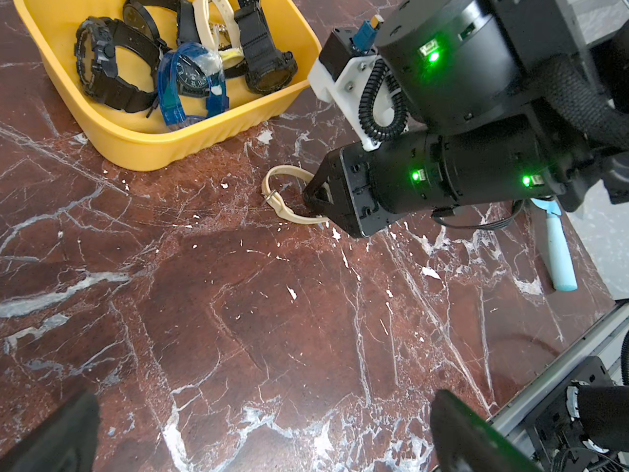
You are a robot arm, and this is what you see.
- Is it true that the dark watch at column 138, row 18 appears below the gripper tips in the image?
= no
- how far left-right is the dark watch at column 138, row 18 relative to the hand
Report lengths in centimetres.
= left: 11.6
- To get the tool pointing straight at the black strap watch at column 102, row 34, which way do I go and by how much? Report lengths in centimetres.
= left: 12.5, up: 9.5
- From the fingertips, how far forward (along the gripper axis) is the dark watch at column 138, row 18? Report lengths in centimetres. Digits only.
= 27.7
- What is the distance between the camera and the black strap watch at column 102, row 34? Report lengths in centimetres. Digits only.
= 24.8
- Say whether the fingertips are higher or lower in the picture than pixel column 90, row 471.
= higher
